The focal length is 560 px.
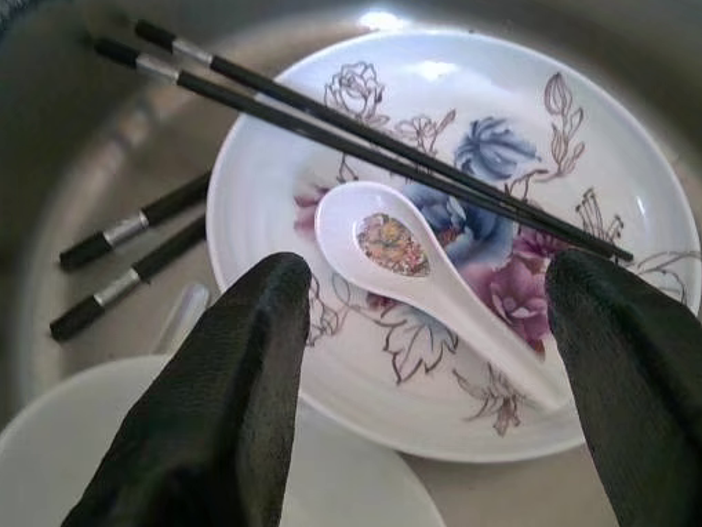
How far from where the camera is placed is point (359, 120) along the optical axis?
0.771 feet

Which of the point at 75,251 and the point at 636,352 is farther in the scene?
the point at 75,251

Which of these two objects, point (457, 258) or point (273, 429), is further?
point (457, 258)

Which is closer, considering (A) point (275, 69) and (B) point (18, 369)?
(B) point (18, 369)

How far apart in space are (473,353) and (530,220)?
60 mm

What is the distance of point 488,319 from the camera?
20.3cm

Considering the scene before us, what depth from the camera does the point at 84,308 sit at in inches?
8.21

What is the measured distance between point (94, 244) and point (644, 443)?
0.657 feet

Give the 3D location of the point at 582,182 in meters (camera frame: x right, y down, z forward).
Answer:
(0.097, -0.034, 0.228)

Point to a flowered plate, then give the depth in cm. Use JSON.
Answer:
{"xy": [560, 185], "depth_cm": 23.0}

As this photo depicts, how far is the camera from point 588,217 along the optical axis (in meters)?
0.225

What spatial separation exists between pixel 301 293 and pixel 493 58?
17.7 cm

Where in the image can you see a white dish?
(48, 468)

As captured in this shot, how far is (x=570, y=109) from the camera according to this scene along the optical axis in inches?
9.02

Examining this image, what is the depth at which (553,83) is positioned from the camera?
0.229m

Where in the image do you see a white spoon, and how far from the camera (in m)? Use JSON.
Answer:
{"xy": [395, 247], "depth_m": 0.217}

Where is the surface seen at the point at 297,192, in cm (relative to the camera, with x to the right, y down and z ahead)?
(-2.2, -2.9, 22.8)

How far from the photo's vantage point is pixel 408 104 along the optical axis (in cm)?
23.7

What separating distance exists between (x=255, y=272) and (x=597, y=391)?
5.7 cm

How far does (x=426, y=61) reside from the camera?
236mm
